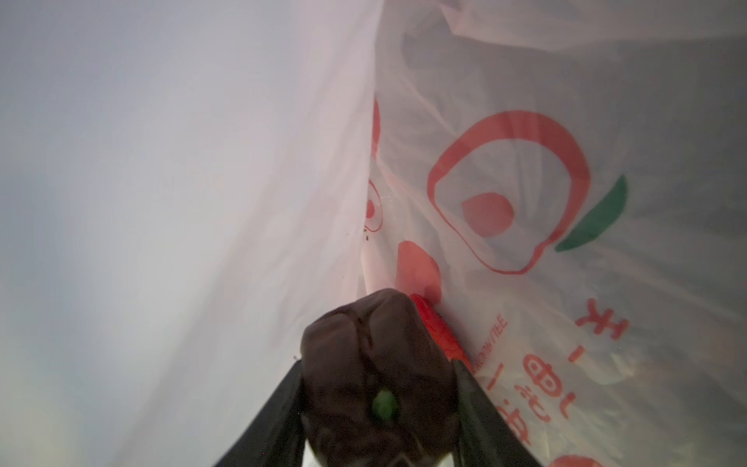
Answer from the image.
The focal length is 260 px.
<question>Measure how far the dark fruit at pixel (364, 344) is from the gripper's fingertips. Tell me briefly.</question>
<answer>Something like 3.0 cm.</answer>
